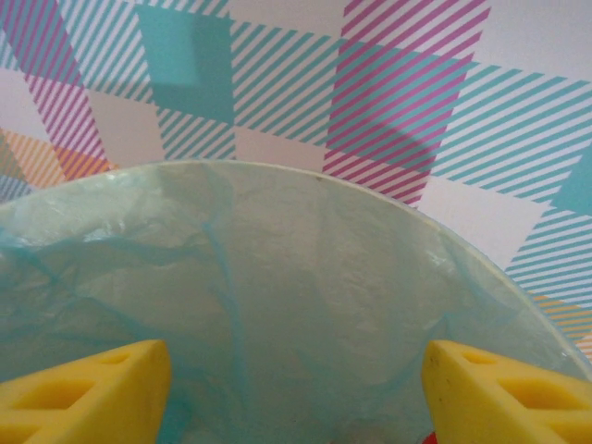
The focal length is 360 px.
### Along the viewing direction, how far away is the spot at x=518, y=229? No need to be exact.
29 cm.

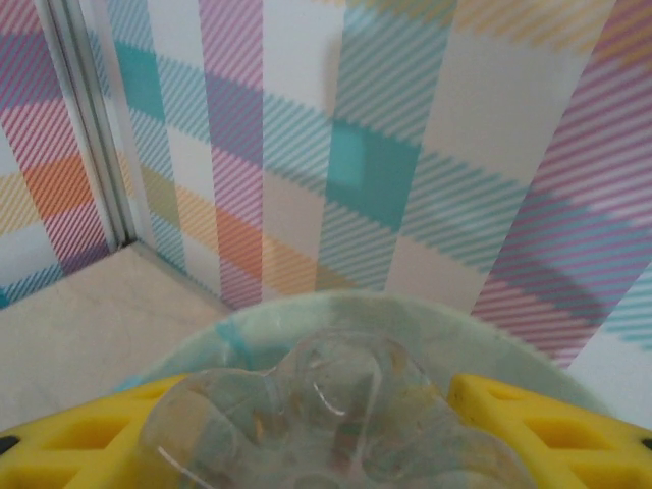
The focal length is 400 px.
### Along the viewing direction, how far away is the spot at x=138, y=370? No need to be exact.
52 cm.

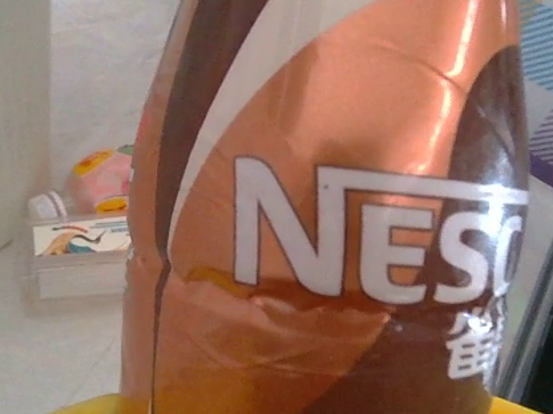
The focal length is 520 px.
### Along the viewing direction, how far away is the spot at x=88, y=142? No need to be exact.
52 cm.

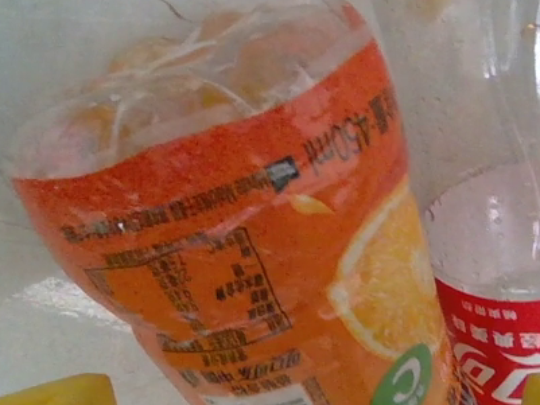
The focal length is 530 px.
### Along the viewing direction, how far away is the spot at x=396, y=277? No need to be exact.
9 cm.

